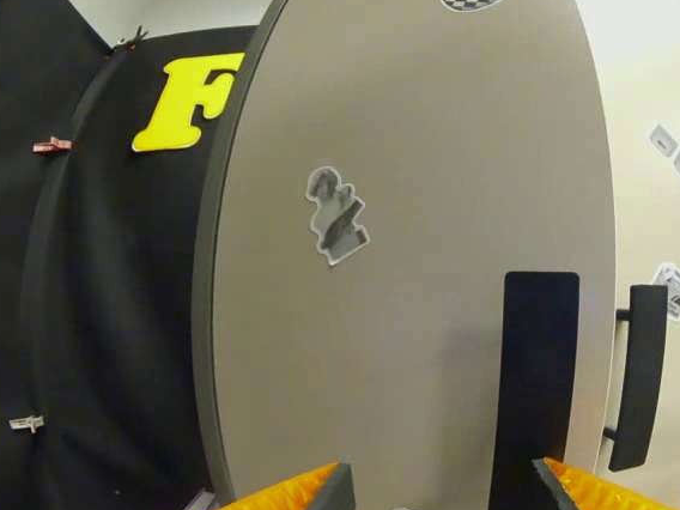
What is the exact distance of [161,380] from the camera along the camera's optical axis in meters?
0.696

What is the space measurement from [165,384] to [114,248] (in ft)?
1.111

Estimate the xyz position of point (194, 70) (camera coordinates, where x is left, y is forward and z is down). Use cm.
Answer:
(40.5, 82.7, -53.1)

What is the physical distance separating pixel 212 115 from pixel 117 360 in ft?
2.064

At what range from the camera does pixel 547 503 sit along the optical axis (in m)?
0.091

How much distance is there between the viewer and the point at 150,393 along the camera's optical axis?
0.689 metres

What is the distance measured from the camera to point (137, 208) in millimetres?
756

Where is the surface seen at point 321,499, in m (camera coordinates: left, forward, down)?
(0.013, 0.107, 0.094)

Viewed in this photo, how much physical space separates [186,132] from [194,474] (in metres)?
0.836

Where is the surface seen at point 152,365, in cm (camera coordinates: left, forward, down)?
(40.4, 70.1, 23.9)

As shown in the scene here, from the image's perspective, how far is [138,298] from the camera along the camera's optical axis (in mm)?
723

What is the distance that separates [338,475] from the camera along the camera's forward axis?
12.7cm

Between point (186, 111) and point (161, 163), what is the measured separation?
151 mm

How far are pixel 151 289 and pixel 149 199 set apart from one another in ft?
0.704

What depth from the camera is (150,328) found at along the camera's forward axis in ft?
2.345

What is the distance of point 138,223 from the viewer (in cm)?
75.1

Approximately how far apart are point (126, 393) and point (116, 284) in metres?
0.256

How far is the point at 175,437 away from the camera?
67.5 cm
